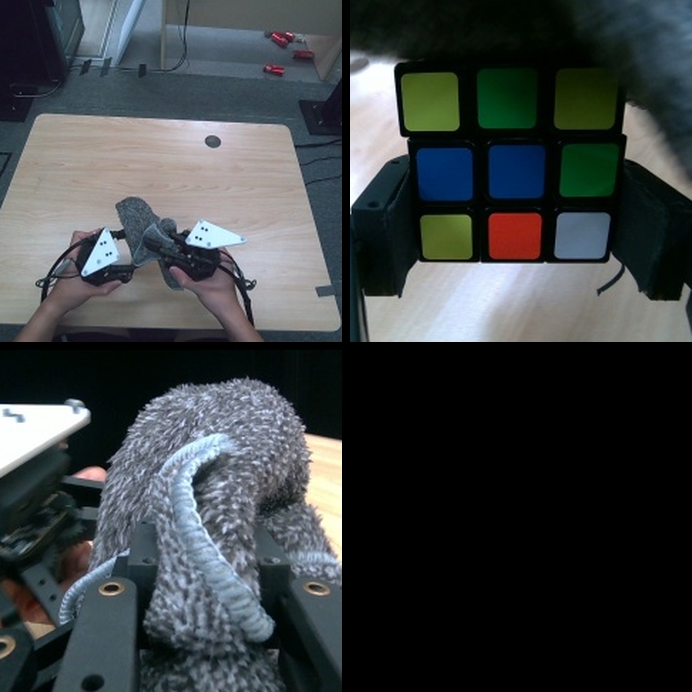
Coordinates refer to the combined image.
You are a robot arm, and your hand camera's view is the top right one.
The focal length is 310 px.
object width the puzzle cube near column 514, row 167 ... 2.2 inches
